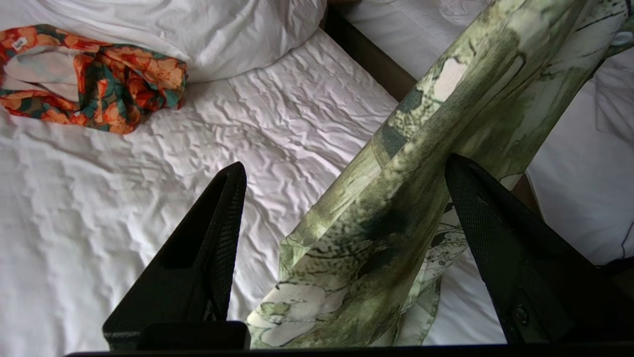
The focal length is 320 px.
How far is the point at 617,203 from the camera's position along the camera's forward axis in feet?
3.38

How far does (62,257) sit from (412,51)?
1590 millimetres

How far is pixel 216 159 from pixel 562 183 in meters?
1.18

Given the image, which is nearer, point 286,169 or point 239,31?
point 286,169

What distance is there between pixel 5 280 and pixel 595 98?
1625mm

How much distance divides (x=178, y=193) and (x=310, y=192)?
11.21 inches

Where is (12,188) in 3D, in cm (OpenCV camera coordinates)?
(-58.1, 0.8, 60.4)

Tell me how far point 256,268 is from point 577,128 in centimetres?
115.1

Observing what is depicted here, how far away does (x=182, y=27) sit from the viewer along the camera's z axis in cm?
79.6

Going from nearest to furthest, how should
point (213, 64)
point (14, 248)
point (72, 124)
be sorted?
point (14, 248) → point (72, 124) → point (213, 64)

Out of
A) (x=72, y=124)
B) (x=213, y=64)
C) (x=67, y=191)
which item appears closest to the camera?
(x=67, y=191)

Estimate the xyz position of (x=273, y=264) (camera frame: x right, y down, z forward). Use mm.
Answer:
(-83, 155, 617)

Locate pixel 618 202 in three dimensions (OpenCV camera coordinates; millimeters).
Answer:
(989, 59, 1026)

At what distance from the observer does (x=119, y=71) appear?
71.6 cm

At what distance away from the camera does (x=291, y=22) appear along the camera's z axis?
100.0 centimetres

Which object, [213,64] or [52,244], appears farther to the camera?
[213,64]

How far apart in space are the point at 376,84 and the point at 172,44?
625mm

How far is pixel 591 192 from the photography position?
1.06 meters

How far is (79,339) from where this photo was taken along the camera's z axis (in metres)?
0.48

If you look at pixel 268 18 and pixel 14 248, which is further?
pixel 268 18

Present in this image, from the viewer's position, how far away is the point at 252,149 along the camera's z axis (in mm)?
777

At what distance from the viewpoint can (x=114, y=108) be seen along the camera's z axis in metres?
0.71

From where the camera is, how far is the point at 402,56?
5.393ft
